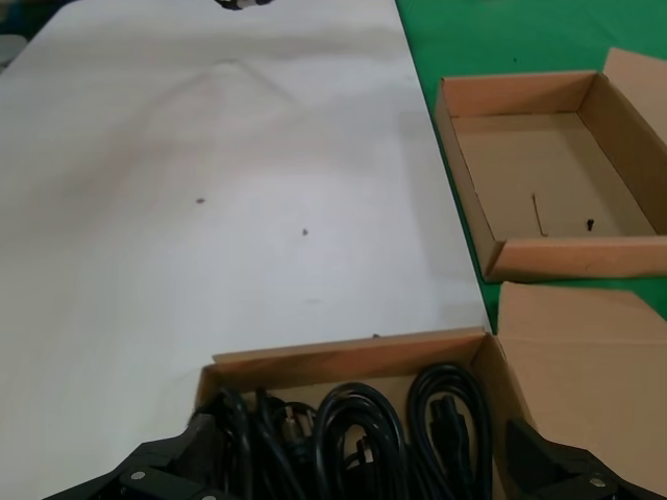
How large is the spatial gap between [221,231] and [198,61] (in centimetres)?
33.5

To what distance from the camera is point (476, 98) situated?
469mm

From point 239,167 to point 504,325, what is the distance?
0.312 m

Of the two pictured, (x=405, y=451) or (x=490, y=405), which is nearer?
(x=405, y=451)

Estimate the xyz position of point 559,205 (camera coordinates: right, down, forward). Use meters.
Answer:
(0.222, -0.047, 0.402)

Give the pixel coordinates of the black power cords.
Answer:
[360, 418]

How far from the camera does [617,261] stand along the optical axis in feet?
1.067

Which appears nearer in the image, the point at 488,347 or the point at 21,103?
the point at 488,347

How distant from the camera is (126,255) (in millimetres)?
372

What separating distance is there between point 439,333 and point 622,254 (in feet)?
0.572

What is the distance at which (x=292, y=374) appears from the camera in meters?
0.275

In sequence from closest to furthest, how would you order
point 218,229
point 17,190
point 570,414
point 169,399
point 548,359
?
point 570,414 < point 548,359 < point 169,399 < point 218,229 < point 17,190

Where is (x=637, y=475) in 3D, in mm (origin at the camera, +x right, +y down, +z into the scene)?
(164, 121, 220)

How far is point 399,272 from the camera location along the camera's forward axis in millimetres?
357

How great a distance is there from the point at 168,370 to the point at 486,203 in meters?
0.324

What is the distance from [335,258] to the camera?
36.7 centimetres

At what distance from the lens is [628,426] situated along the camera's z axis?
239 mm

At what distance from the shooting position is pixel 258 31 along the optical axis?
0.639 metres
